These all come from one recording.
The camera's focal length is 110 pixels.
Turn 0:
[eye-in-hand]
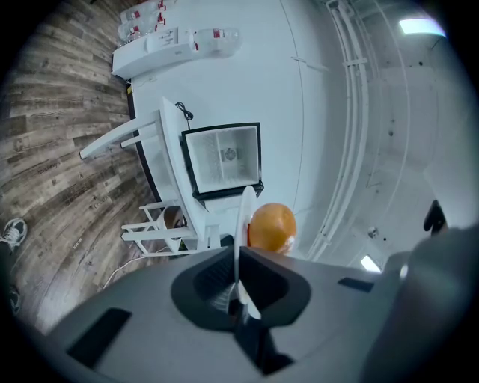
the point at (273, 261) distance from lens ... 0.08 meters
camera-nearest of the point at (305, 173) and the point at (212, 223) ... the point at (212, 223)
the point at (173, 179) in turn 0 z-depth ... 0.56 meters
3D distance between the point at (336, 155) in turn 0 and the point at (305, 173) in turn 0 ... 0.77 meters
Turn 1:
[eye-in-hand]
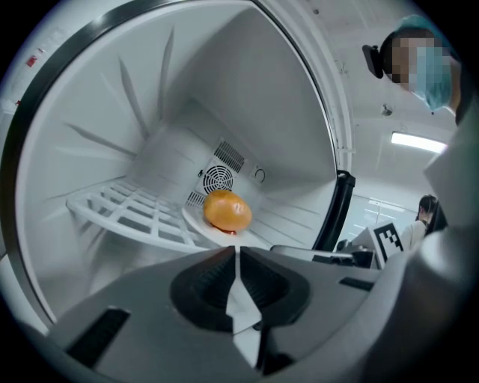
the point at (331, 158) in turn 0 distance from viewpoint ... 1.61 meters
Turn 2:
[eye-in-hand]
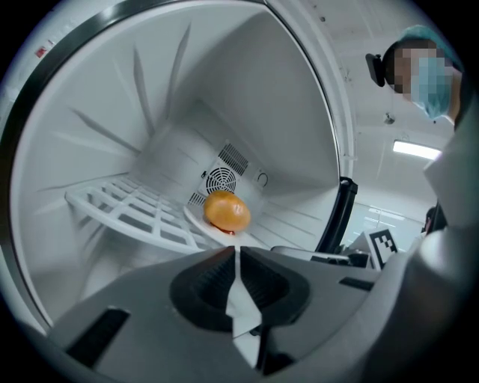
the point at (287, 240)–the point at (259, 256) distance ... 0.23 meters
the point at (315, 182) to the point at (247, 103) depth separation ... 0.10 meters
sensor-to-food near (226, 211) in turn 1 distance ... 0.16 meters
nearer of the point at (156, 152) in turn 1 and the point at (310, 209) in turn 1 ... the point at (156, 152) in turn 1
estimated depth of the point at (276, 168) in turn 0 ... 1.52 meters
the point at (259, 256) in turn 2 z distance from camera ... 0.08 meters
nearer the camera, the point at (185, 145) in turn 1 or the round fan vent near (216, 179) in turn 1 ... the point at (185, 145) in turn 1
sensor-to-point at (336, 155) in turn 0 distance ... 1.60 meters
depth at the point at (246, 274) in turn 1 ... 0.10 meters
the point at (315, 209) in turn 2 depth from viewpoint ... 0.26 meters
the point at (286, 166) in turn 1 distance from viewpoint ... 0.31 meters
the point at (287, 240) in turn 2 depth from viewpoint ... 0.27 meters
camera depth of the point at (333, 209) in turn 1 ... 0.24 meters
